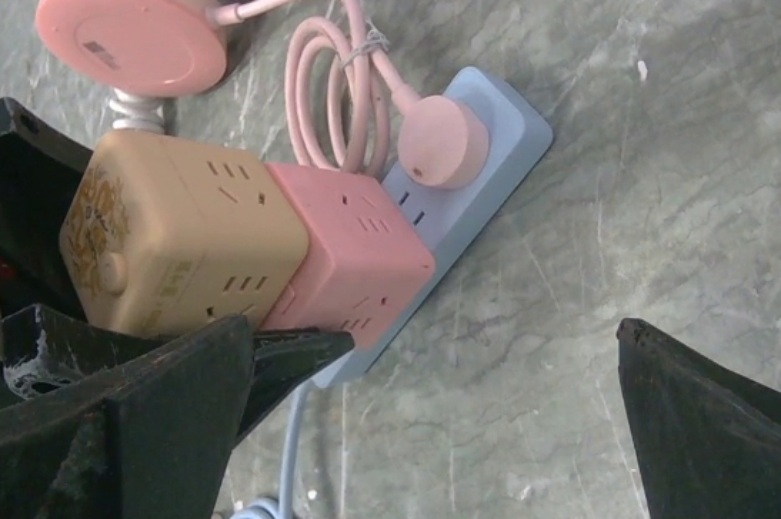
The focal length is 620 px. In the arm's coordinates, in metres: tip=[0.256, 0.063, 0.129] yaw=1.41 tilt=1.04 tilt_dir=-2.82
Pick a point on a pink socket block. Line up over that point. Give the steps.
Pink socket block: at (363, 274)
Going straight down, the gripper lands at: (633, 297)
Error right in the picture ≈ -0.073 m
Error up in the picture ≈ 0.011 m
Picture right, in the arm's axes = (cos(yaw), sin(yaw)) = (cos(1.41), sin(1.41)) = (0.160, 0.987)
Picture up, in the arm's axes = (-sin(yaw), cos(yaw)) = (-0.987, 0.160)
Move = error right × picture right + error up × picture up = -0.073 × (0.160, 0.987) + 0.011 × (-0.987, 0.160) = (-0.023, -0.070) m
Goal = tip + move = (0.256, 0.063) + (-0.023, -0.070) = (0.233, -0.007) m
Length of the move = √((-0.023)² + (-0.070)²) = 0.074 m
Already lined up (within 0.02 m)? 0.074 ≥ 0.02, so no
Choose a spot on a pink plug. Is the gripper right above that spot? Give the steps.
Pink plug: at (443, 134)
Going straight down, the gripper lands at: (633, 297)
Error right in the picture ≈ -0.059 m
Error up in the picture ≈ 0.064 m
Picture right, in the arm's axes = (cos(yaw), sin(yaw)) = (cos(1.41), sin(1.41)) = (0.160, 0.987)
Picture up, in the arm's axes = (-sin(yaw), cos(yaw)) = (-0.987, 0.160)
Move = error right × picture right + error up × picture up = -0.059 × (0.160, 0.987) + 0.064 × (-0.987, 0.160) = (-0.073, -0.048) m
Goal = tip + move = (0.256, 0.063) + (-0.073, -0.048) = (0.183, 0.015) m
Length of the move = √((-0.073)² + (-0.048)²) = 0.087 m
Lined up (within 0.02 m)? 0.087 ≥ 0.02, so no
